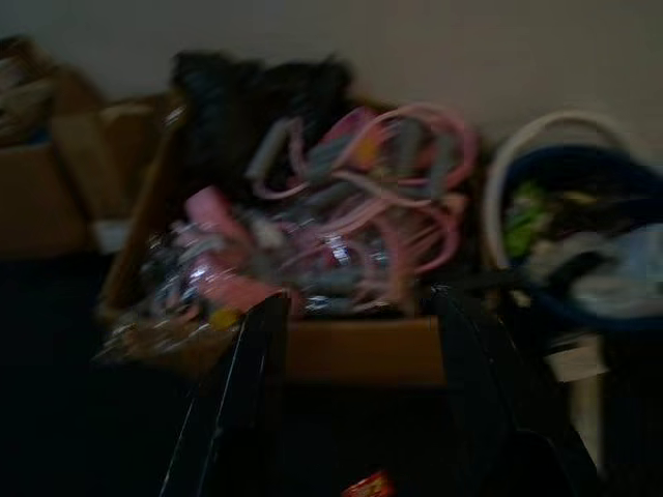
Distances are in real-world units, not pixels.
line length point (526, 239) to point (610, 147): 23.1 cm
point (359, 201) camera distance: 58.0 cm
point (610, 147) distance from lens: 67.1 cm
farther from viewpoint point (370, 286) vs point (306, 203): point (306, 203)
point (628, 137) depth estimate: 65.0 cm
